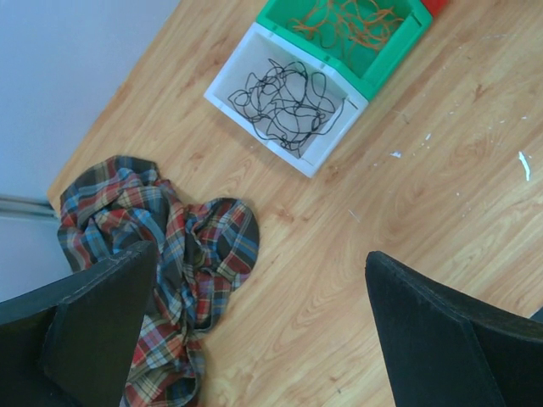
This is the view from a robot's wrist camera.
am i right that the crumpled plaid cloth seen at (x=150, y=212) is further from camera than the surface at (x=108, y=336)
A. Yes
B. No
A
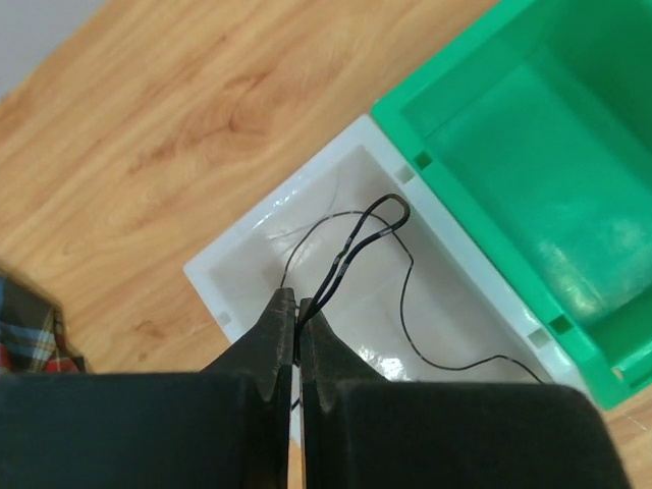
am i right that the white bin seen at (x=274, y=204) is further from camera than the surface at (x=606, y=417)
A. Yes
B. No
B
